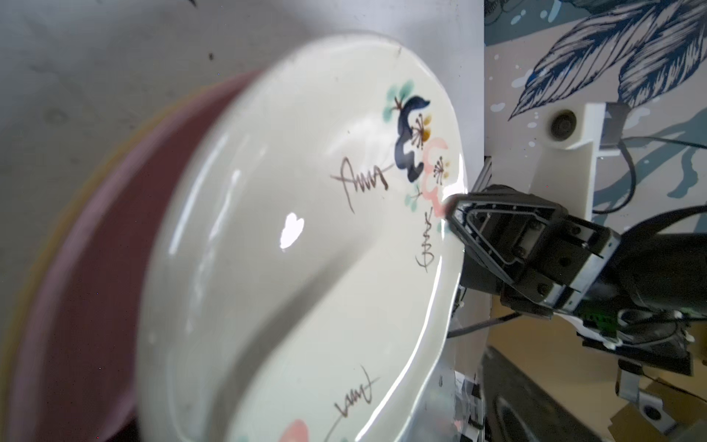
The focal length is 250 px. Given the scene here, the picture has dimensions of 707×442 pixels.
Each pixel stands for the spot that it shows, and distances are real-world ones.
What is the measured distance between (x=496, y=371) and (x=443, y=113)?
0.12 m

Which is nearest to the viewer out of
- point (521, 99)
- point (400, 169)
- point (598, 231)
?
point (400, 169)

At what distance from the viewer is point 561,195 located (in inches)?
8.06

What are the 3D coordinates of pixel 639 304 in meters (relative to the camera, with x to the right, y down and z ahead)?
(0.233, 0.068, 0.201)

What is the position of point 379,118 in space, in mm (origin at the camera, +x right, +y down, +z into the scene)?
(13, -43, 117)

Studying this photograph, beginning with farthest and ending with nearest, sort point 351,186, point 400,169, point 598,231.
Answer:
1. point 598,231
2. point 400,169
3. point 351,186

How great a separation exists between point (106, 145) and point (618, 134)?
0.30 metres

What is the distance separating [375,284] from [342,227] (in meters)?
0.05

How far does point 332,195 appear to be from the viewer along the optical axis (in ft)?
0.38

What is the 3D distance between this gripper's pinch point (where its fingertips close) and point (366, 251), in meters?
0.06

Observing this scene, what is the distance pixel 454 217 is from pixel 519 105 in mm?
484

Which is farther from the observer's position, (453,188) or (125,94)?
(453,188)

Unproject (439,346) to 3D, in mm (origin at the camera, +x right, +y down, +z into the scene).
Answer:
(74, 104, 210)

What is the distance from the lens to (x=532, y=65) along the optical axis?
47.6cm

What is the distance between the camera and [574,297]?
0.584 ft

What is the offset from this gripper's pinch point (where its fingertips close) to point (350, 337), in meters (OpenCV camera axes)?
(0.000, 0.016, 0.051)

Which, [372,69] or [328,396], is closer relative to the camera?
[372,69]

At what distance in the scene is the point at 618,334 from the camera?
0.24m

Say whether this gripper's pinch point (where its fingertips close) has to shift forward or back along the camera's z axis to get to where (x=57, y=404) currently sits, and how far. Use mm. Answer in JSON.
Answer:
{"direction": "back", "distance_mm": 24}

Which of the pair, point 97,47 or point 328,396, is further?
point 328,396

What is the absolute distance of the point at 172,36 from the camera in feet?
0.28

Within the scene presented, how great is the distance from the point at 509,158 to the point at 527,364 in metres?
0.74

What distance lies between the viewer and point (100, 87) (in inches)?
2.94

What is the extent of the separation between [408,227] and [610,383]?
3.482ft

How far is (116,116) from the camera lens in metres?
0.08

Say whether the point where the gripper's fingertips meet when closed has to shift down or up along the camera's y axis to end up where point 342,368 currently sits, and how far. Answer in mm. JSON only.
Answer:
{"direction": "down", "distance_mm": 31}

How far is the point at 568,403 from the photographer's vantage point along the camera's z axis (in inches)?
34.36
